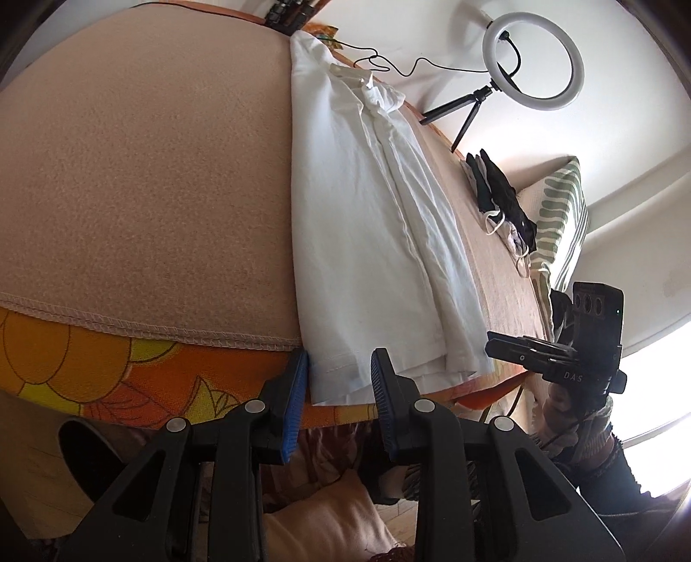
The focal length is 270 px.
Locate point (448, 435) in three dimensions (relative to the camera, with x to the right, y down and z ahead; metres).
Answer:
(0.031, 0.042, 0.063)

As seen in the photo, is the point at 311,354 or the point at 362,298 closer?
the point at 311,354

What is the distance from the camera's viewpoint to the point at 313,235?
150mm

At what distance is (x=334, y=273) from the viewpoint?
15.2 centimetres

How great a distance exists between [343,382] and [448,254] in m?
0.168

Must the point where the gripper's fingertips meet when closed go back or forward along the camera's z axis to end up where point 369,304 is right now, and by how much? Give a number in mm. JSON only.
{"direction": "forward", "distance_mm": 32}

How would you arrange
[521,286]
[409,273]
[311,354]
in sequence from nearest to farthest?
[311,354] → [409,273] → [521,286]

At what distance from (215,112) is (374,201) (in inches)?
5.70

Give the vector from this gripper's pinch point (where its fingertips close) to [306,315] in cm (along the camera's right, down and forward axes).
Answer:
(-1.7, -2.1, 0.0)

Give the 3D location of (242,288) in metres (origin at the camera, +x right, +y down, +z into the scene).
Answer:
(-0.046, 0.001, 0.119)

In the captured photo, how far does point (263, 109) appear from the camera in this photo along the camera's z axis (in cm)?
18.0

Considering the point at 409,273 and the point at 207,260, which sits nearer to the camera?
the point at 207,260

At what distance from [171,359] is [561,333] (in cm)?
105.6

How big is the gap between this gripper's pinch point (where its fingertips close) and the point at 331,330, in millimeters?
14

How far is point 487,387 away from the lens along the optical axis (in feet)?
0.793

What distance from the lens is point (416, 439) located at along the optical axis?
0.220 feet

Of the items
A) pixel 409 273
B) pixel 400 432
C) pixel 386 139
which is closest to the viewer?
pixel 400 432

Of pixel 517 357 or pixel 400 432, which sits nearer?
pixel 400 432

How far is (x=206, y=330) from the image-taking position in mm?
102

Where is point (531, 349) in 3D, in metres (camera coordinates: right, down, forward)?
(0.192, 0.061, 0.213)

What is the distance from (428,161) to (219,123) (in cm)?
32.4

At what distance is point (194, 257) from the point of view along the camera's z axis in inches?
4.30

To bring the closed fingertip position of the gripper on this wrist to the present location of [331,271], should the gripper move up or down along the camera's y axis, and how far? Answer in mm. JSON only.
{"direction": "up", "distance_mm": 44}

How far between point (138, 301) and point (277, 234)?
82 mm

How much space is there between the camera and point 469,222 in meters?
0.386

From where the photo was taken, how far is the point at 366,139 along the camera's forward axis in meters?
0.237
